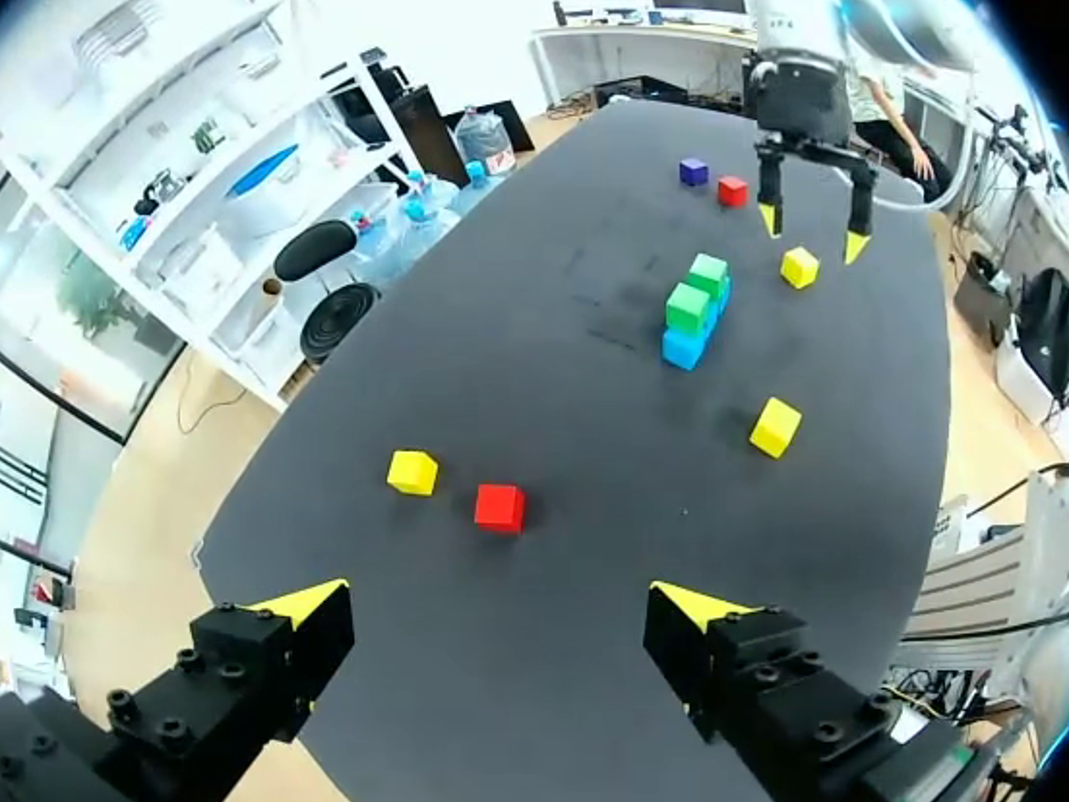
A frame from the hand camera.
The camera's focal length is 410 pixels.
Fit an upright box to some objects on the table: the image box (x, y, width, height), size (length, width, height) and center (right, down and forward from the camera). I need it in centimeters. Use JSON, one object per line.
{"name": "yellow cube", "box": [749, 397, 53, 62], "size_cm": [3.7, 3.3, 3.1], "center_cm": [19.5, 2.0, 29.0]}
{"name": "red cube", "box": [474, 484, 51, 49], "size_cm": [3.4, 3.3, 3.0], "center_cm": [-2.4, 8.6, 30.9]}
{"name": "blue cube", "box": [662, 329, 45, 43], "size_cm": [3.6, 2.4, 3.1], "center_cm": [13.3, -4.3, 34.4]}
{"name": "yellow cube", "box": [387, 451, 51, 45], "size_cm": [3.5, 3.1, 3.0], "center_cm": [-10.5, 6.5, 34.3]}

